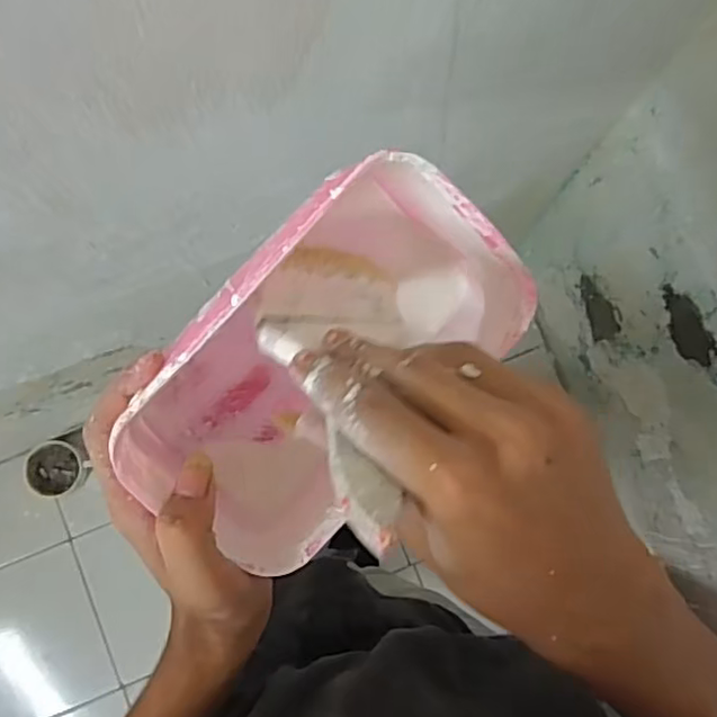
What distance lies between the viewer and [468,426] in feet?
0.763

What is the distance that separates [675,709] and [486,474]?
0.140 meters

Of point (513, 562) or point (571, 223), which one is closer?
point (513, 562)

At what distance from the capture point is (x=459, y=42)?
0.534 m

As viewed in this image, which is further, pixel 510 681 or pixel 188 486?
pixel 510 681

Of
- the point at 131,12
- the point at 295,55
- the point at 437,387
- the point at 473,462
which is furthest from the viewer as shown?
the point at 295,55

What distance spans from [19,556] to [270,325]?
131.6 cm

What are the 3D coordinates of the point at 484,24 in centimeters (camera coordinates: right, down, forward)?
(9.4, -24.8, 52.4)

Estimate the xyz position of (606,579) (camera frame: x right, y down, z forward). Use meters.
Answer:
(0.088, 0.078, 0.246)

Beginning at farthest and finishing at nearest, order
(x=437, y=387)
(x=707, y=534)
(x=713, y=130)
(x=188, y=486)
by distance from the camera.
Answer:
(x=707, y=534), (x=713, y=130), (x=188, y=486), (x=437, y=387)

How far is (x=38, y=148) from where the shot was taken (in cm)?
44.6

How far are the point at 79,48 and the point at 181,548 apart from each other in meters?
0.276

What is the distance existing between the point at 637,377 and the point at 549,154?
39.3cm

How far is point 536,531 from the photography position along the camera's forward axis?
23.0 cm

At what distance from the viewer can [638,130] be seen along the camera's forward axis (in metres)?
0.852

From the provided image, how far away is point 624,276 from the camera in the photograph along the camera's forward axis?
102.0 cm

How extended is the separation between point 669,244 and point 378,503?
30.72 inches

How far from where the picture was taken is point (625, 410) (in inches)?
46.48

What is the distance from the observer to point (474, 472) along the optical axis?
0.220 m

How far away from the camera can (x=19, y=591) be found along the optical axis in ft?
4.547

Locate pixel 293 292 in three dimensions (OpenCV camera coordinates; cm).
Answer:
(-3.1, -3.1, 32.9)

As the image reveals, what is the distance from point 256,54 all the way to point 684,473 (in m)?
0.929

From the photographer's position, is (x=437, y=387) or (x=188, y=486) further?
(x=188, y=486)
